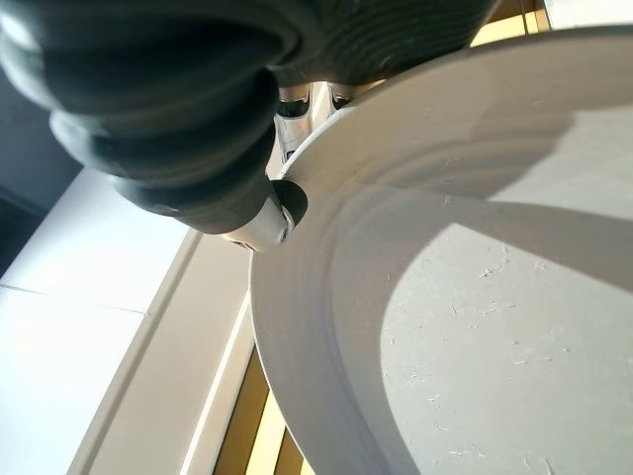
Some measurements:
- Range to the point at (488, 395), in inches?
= 5.2
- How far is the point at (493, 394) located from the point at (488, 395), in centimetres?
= 0.2
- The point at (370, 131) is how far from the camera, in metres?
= 0.100
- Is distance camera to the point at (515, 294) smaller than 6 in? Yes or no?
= Yes.
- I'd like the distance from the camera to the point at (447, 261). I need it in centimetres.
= 13.2
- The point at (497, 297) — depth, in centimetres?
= 12.5
